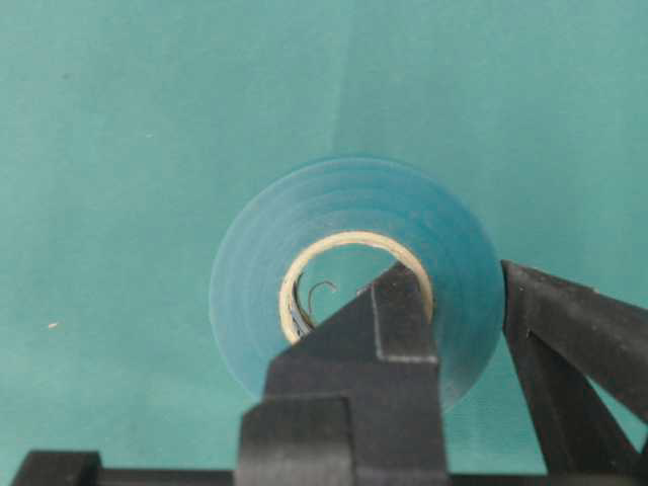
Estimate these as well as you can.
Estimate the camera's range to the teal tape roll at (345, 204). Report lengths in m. 0.153m.
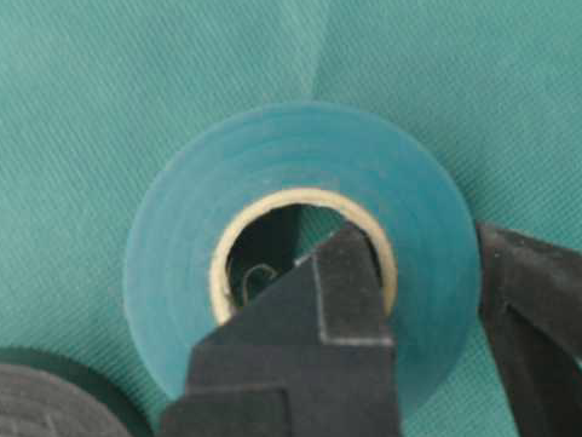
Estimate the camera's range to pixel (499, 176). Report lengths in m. 0.182m.
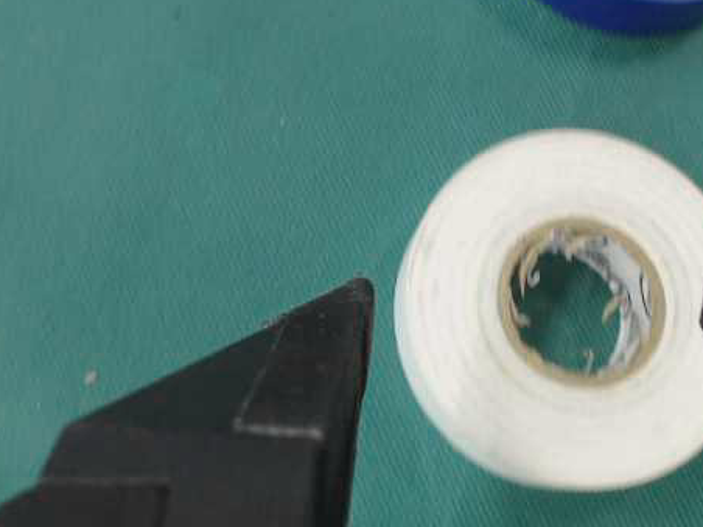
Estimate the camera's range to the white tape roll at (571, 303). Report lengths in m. 0.234m.
